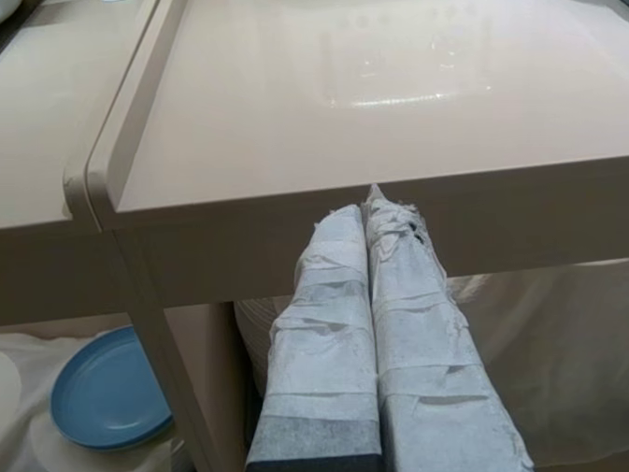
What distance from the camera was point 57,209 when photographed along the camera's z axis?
0.412 meters

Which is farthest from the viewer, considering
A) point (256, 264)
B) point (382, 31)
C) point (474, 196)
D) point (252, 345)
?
point (252, 345)

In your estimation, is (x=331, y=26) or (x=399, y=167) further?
(x=331, y=26)

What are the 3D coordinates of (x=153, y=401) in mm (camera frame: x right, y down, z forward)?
(-204, 210, 762)

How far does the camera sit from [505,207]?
405mm

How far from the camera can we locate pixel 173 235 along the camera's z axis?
416 millimetres

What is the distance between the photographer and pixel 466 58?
52.5 centimetres

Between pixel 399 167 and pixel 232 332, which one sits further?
pixel 232 332

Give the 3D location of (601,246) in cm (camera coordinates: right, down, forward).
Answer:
(20.7, 0.7, 43.4)

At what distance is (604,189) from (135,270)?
0.330 m

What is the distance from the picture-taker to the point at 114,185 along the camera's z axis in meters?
0.408

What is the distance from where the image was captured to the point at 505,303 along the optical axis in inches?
24.79

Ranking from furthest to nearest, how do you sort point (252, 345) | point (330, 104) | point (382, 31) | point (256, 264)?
1. point (252, 345)
2. point (382, 31)
3. point (330, 104)
4. point (256, 264)

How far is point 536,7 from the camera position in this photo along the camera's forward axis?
0.596 meters

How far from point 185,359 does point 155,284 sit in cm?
10.8

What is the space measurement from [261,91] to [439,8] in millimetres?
228

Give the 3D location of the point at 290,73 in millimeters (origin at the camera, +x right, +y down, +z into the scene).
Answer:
(-22, -145, 541)

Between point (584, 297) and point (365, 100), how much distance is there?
33.1 cm

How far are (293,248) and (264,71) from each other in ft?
0.657

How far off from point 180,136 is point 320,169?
125mm

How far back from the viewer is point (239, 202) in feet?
1.308

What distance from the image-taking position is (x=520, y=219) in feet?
1.352

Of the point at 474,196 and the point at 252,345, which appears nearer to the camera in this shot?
the point at 474,196
